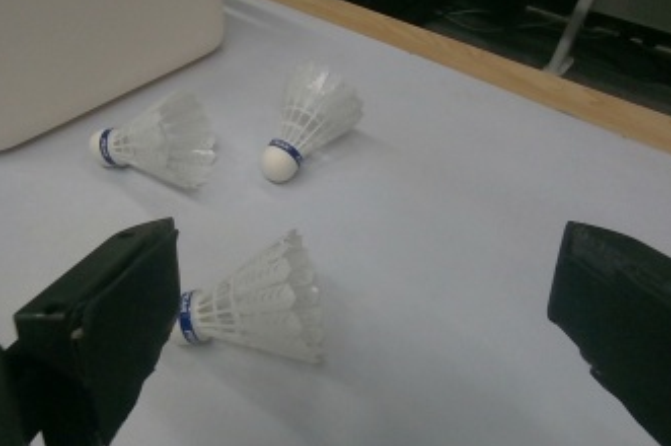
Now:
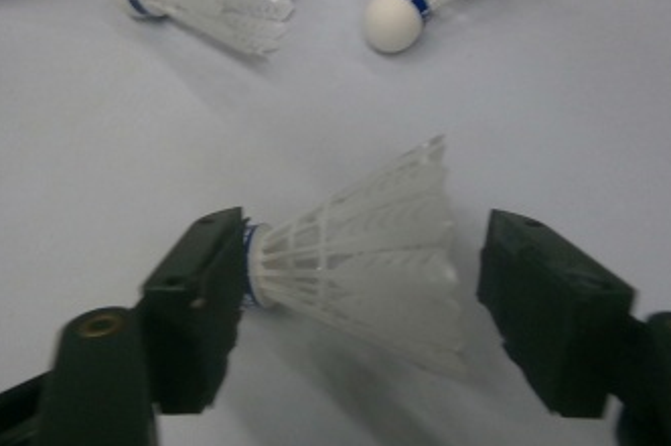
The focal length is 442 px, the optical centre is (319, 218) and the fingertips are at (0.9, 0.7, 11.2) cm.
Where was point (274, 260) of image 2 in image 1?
[205, 307]
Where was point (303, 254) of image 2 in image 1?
[221, 301]
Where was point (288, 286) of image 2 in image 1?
[214, 322]
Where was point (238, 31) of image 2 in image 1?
[178, 173]
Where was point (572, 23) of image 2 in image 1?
[394, 157]
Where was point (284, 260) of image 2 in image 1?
[211, 306]
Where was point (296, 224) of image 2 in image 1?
[217, 285]
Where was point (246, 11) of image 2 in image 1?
[183, 159]
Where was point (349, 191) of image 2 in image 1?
[246, 263]
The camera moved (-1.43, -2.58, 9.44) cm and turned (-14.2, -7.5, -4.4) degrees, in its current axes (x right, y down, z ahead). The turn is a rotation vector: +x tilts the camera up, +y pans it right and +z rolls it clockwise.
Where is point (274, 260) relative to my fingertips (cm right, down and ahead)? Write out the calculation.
Match in image 1: (205, 307)
Lens distortion: small
Corrected for the turn = (205, 307) rotated by (14.2, 7.5, 4.4) degrees = (265, 189)
Shift in y = 189 − 260 = -71 px
Pixels from centre = 189 − 218 = -29 px
Depth = (focal length × move down − pixels from centre × move ahead) ÷ shift = (442 × (-2.58) − (-29) × 9.44) ÷ (-71) = (-1140.36 − (-273.76)) ÷ (-71) = -866.6 ÷ (-71) = 12.2 cm
Right of the camera = (x − centre x) × depth ÷ focal length = (274 − 319) × 12.2 ÷ 442 = -1.2 cm
Down from the camera = (y − centre y) × depth ÷ focal length = (260 − 218) × 12.2 ÷ 442 = 1.2 cm
From the fingertips = (right, down, depth) − fingertips = (-1.2, 1.2, 12.2) − (0.9, 0.7, 11.2) = (-2.1, 0.5, 1.0) cm
Would closing now pinch that exact spot? maybe
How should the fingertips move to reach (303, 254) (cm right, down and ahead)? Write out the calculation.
Match in image 1: (221, 301)
Lens distortion: small
Corrected for the turn = (221, 301) rotated by (14.2, 7.5, 4.4) degrees = (280, 185)
Shift in y = 185 − 254 = -69 px
Pixels from centre = 185 − 218 = -33 px
Depth = (focal length × move down − pixels from centre × move ahead) ÷ shift = (442 × (-2.58) − (-33) × 9.44) ÷ (-69) = (-1140.36 − (-311.52)) ÷ (-69) = -828.84 ÷ (-69) = 12.0 cm
Right of the camera = (x − centre x) × depth ÷ focal length = (303 − 319) × 12.0 ÷ 442 = -0.4 cm
Down from the camera = (y − centre y) × depth ÷ focal length = (254 − 218) × 12.0 ÷ 442 = 1.0 cm
From the fingertips = (right, down, depth) − fingertips = (-0.4, 1.0, 12.0) − (0.9, 0.7, 11.2) = (-1.3, 0.3, 0.8) cm
Would closing now pinch that exact spot? maybe
